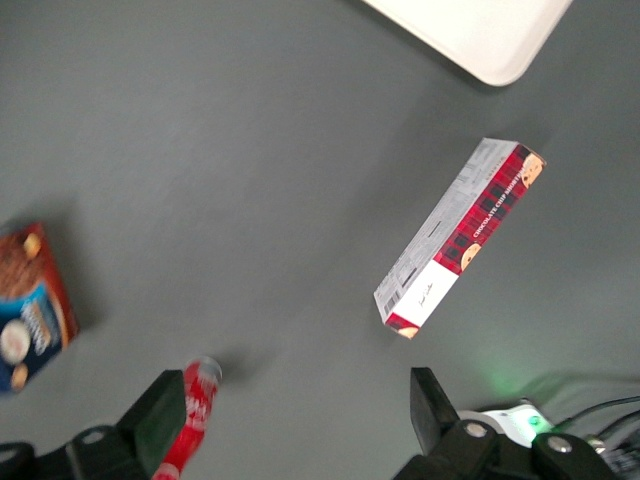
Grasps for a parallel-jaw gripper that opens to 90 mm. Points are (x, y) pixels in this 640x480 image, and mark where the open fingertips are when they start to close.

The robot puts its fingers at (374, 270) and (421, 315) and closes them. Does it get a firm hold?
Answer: No

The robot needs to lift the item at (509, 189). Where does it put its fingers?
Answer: [[425, 215], [475, 260]]

